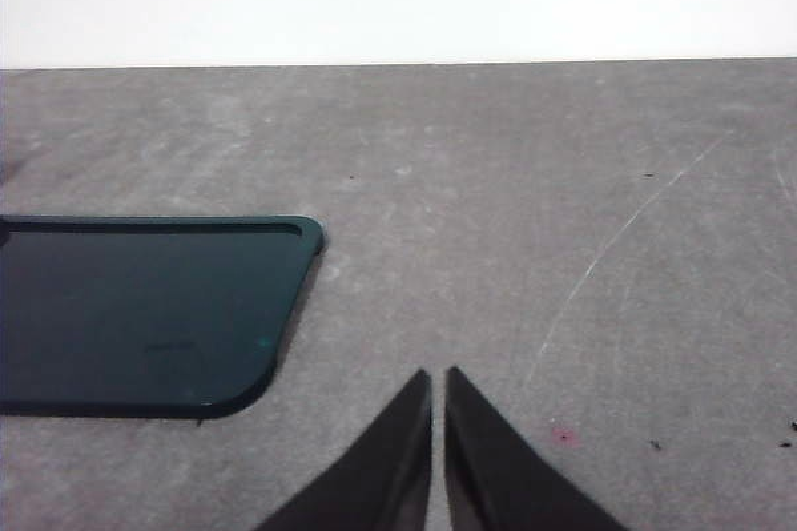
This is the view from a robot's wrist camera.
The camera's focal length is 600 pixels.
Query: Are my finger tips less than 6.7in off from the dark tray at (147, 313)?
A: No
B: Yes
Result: A
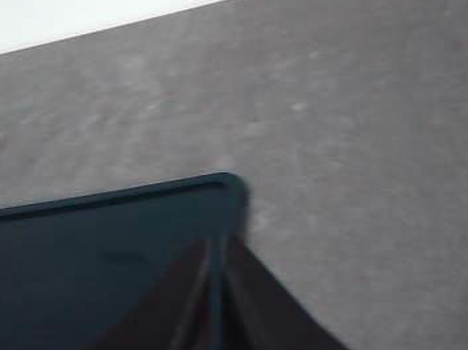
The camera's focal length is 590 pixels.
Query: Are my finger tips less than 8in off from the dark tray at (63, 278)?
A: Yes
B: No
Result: B
